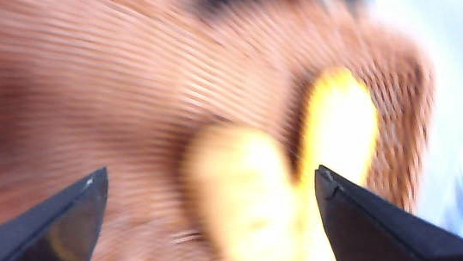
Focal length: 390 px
Is the robot's tool lined up with the potato located at (237,182), allowing 33mm of error?
[A] No
[B] Yes
-> A
Along the gripper's pointing direction, would the potato located at (237,182) lie beyond a 200mm advance?
[A] Yes
[B] No
-> B
